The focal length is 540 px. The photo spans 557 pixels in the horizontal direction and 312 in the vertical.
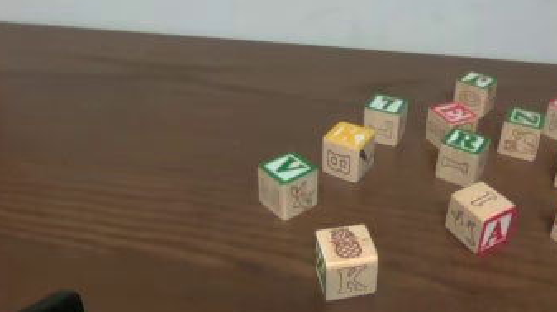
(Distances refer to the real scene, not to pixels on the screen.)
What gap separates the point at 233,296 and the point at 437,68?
35.9 cm

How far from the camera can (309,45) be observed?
61.8 centimetres

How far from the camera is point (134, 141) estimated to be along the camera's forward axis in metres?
0.456

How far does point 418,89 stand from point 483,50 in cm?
12.0

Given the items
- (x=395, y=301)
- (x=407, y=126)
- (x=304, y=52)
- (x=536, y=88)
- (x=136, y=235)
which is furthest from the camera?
(x=304, y=52)

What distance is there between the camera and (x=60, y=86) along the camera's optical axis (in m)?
0.544

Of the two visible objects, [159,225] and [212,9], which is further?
[212,9]

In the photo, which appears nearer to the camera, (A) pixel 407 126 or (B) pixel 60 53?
(A) pixel 407 126

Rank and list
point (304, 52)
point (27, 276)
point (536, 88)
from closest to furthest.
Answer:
point (27, 276), point (536, 88), point (304, 52)

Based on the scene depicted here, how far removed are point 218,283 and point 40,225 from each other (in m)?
0.134

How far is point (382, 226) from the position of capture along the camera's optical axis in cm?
35.8

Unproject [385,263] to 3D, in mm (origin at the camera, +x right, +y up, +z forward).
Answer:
(67, -66, 329)

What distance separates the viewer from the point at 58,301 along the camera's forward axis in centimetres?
9.4

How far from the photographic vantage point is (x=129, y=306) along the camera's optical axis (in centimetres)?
31.4

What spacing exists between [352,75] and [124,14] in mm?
289

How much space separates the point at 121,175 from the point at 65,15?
34.5 cm

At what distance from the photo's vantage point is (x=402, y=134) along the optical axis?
45.2 cm

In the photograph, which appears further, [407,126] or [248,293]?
[407,126]

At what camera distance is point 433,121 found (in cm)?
42.6

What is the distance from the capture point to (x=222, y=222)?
1.209ft

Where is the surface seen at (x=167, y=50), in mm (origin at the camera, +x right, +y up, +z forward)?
(-121, 119, 614)

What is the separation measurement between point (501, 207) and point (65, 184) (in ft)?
1.002

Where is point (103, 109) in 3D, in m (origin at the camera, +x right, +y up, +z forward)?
(-0.155, 0.042, 0.503)
